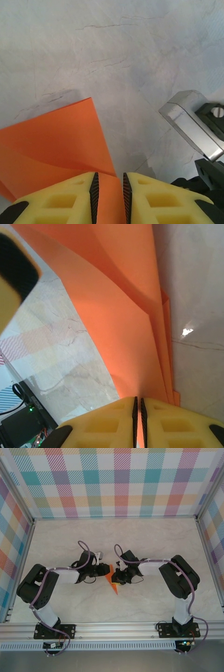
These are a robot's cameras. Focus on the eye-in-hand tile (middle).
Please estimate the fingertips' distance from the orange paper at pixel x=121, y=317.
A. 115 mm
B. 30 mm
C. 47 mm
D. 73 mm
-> C. 47 mm
